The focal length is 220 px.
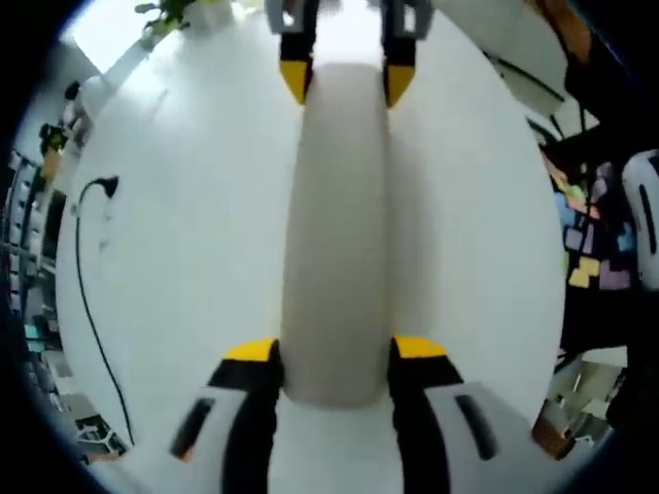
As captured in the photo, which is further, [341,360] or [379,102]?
[379,102]

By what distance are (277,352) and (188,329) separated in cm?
11.3

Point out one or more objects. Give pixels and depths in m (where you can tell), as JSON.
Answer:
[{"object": "long beige cutlery case", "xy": [335, 226], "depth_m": 0.096}, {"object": "black cable", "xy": [84, 298]}, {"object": "white table", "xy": [185, 257], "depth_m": 0.156}]

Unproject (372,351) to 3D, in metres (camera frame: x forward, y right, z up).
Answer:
(0.088, 0.017, -0.049)

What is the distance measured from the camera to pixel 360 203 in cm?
9.8

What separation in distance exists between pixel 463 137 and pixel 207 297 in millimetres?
265

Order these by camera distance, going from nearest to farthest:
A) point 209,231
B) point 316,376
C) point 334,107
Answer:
1. point 316,376
2. point 334,107
3. point 209,231

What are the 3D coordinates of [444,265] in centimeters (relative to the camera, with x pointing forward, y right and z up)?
(13.8, 7.7, -1.5)

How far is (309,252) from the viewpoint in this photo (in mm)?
97

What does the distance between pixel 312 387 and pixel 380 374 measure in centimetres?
3.3

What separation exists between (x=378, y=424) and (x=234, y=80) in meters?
0.398

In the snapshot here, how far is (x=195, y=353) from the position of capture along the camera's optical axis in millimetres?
140

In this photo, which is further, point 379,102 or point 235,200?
point 235,200

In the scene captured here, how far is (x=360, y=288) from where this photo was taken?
0.302ft

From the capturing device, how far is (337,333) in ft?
0.290

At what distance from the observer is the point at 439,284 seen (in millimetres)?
136

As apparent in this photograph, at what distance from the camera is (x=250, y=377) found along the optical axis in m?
0.068

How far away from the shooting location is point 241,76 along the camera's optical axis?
0.198 metres
